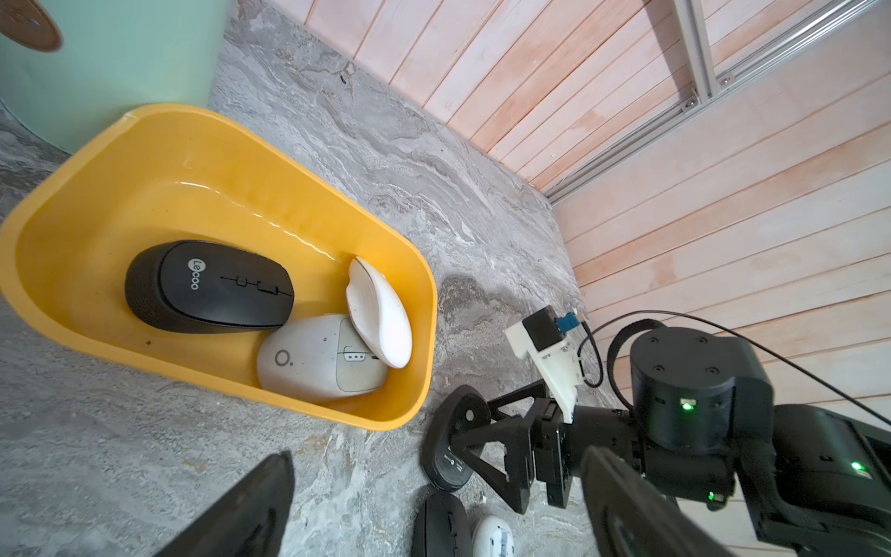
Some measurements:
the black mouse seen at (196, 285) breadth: 5.8 cm
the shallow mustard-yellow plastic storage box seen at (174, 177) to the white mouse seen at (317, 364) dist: 17.2 cm
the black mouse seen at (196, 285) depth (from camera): 19.8 cm
